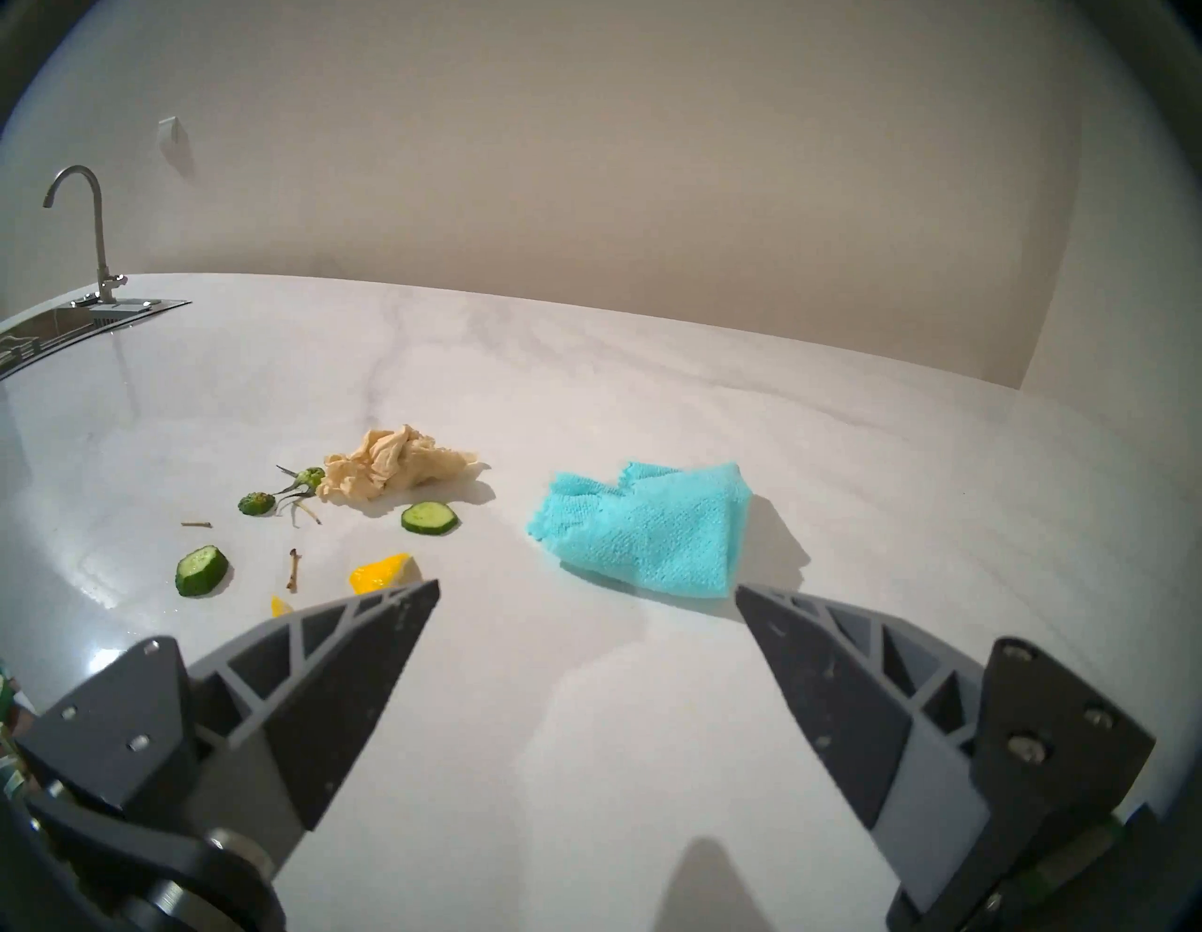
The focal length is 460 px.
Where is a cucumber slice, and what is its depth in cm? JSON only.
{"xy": [427, 516], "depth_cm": 25.6}
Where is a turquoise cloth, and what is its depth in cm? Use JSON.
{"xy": [665, 529], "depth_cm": 22.8}
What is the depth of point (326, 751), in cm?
6.5
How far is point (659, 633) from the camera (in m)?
0.205
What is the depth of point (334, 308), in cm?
67.1
